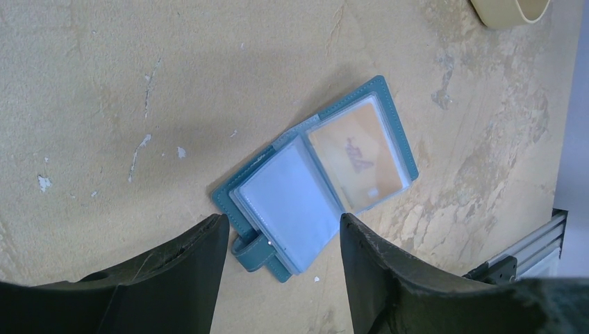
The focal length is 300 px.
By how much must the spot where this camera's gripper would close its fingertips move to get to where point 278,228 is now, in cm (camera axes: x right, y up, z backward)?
(-0.8, -1.8, -7.1)

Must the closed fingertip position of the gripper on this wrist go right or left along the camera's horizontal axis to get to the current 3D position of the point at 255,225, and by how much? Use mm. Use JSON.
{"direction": "left", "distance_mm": 24}

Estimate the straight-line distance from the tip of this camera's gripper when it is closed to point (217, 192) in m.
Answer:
0.07

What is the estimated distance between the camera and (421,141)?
0.31 meters

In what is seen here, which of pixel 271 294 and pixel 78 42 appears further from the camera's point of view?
pixel 271 294

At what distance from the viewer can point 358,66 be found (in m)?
0.25

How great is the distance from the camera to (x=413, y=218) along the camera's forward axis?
13.00 inches

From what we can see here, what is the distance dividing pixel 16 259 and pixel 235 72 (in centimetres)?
16.1

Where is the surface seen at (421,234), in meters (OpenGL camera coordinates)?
(0.142, -0.074, -0.344)

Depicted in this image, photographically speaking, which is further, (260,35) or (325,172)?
(325,172)

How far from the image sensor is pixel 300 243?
9.19 inches

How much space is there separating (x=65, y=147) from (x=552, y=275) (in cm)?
78.2

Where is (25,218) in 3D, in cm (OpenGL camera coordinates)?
(-14.4, -2.6, -15.5)

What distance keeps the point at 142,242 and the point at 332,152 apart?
0.480 ft

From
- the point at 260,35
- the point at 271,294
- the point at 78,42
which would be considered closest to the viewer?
the point at 78,42

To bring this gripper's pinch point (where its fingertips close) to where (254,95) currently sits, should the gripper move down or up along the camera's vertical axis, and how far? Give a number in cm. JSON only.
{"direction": "up", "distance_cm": 7.7}

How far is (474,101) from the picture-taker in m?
0.35

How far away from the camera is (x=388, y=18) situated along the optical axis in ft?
0.85

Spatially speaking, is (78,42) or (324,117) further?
(324,117)

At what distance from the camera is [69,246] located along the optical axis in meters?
0.17

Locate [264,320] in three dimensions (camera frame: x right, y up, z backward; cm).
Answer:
(-2.9, -12.6, -24.9)

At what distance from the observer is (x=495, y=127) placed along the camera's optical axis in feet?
1.27

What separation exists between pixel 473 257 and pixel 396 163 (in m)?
0.27

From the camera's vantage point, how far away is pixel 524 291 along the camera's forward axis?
1.35 inches

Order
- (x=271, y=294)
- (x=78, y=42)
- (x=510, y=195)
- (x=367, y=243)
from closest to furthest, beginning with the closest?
(x=367, y=243)
(x=78, y=42)
(x=271, y=294)
(x=510, y=195)

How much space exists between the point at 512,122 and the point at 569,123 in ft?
0.66

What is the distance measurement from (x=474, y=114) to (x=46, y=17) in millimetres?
396
